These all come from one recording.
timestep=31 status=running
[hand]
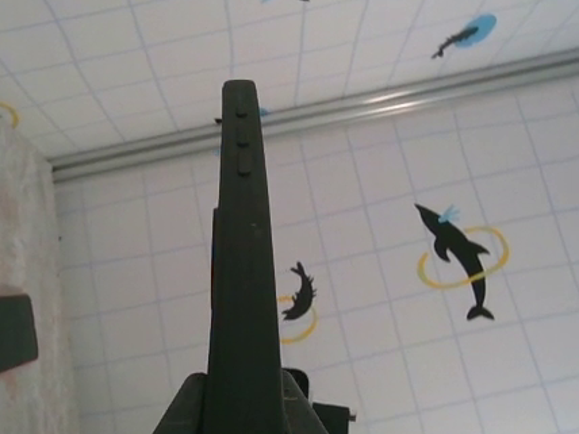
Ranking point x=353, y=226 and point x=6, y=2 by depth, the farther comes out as point x=353, y=226.
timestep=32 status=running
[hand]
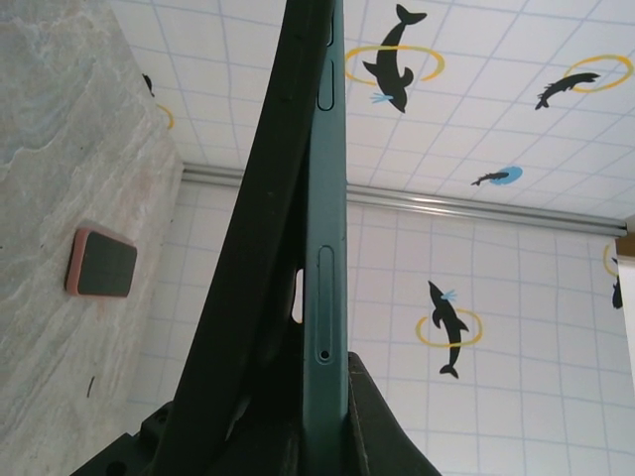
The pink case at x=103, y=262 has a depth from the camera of 45.0cm.
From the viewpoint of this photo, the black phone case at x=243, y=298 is 7.1cm away.
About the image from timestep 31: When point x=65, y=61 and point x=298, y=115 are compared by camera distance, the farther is point x=298, y=115.
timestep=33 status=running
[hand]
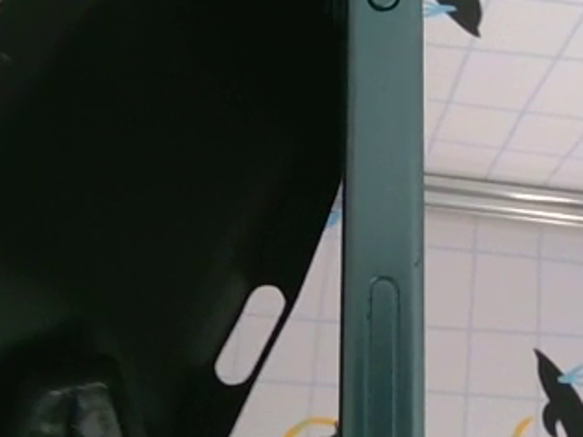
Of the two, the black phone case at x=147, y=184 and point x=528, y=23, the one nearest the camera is the black phone case at x=147, y=184.
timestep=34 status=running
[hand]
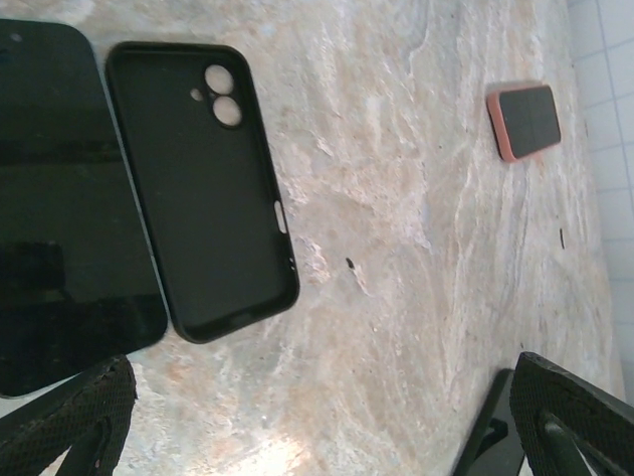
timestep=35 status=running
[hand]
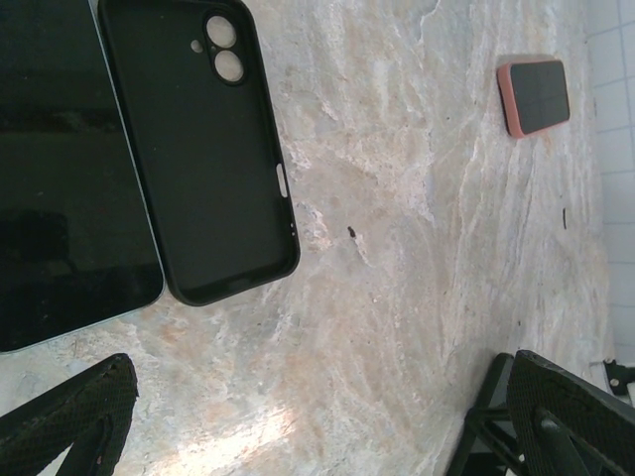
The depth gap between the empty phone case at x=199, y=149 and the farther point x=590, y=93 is 34.3cm.
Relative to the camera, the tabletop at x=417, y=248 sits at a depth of 30.0cm.
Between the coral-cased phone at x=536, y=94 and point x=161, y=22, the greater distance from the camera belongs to the coral-cased phone at x=536, y=94.
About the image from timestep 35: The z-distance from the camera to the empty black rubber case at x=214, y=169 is 19.8cm.
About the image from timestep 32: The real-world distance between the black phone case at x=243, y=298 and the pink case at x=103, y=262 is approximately 44.7cm.
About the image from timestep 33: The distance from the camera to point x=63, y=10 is 8.1cm.
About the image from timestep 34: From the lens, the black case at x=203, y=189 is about 20.7cm away.
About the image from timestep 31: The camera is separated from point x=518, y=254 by 80.2cm.
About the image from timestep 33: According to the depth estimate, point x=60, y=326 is 9.6cm from the camera.
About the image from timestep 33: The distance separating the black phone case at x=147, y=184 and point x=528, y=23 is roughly 51.3cm.
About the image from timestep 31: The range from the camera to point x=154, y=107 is 70.9cm.
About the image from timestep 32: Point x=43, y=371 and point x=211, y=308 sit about 42.2cm from each other.
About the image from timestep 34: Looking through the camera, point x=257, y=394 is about 21.9cm away.
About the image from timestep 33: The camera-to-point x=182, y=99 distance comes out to 10.0cm.
